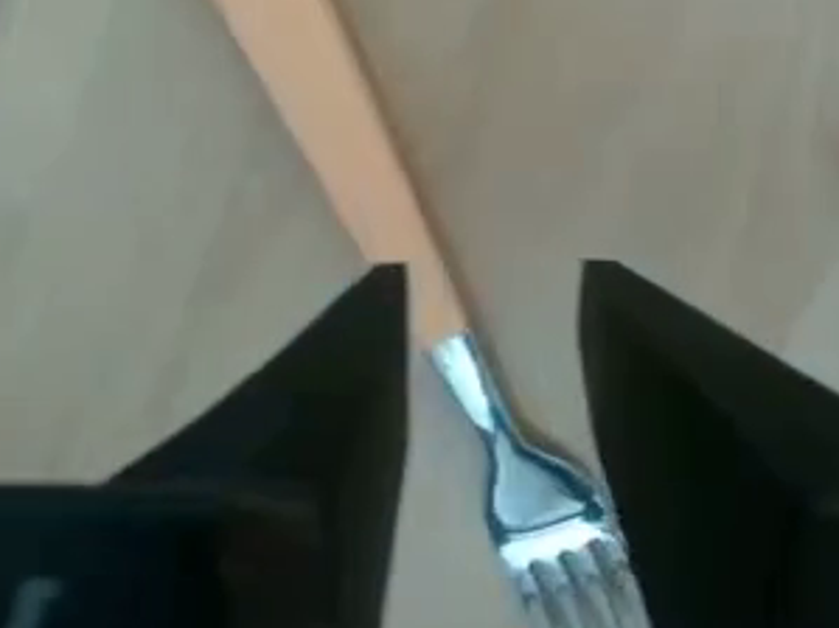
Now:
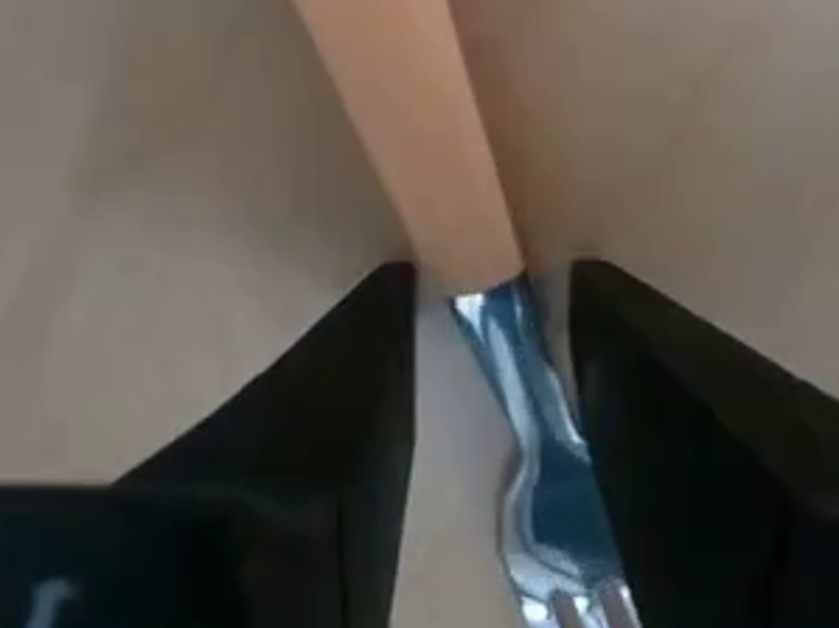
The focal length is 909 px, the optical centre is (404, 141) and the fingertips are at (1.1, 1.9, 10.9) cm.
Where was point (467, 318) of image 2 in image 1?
[434, 358]
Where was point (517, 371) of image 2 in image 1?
[484, 398]
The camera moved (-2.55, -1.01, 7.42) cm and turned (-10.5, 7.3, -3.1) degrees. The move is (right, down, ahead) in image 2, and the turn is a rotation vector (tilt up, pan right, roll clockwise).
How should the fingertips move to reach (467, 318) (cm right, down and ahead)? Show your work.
In image 1: (434, 358)
Lens distortion: small
Corrected for the turn = (434, 358) rotated by (10.5, -7.3, 3.1) degrees = (311, 186)
Parallax in x = 311 - 467 = -156 px
Pixels from centre = 311 - 404 = -93 px
Depth = (focal length · move right - pixels from centre · move ahead) / parallax = (909 · (-2.55) - (-93) · 7.42) / (-156) = (-2317.95 - (-690.06)) / (-156) = -1627.89 / (-156) = 10.4 cm
Right of the camera = (x - centre x) · depth / focal length = (467 - 404) · 10.4 / 909 = 0.7 cm
Down from the camera = (y - centre y) · depth / focal length = (318 - 141) · 10.4 / 909 = 2.0 cm
From the fingertips = (right, down, depth) - fingertips = (0.7, 2.0, 10.4) - (1.1, 1.9, 10.9) = (-0.4, 0.1, -0.5) cm
Between the fingers? yes
